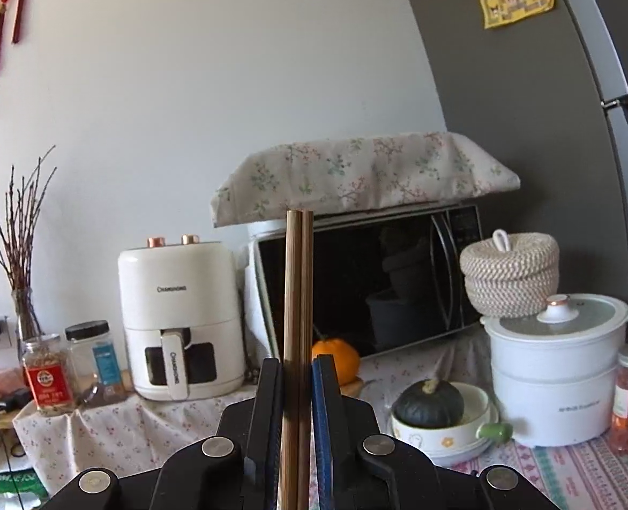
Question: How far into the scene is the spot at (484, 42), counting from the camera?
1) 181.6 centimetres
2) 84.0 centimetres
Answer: 2)

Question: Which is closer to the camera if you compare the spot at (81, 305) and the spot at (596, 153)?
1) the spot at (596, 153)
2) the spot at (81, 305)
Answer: 1)

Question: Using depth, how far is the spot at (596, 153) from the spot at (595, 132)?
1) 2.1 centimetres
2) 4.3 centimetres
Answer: 2)

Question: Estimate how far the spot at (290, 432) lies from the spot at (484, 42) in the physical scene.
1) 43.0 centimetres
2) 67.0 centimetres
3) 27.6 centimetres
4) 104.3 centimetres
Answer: 4)

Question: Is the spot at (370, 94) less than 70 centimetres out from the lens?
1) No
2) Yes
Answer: 1)

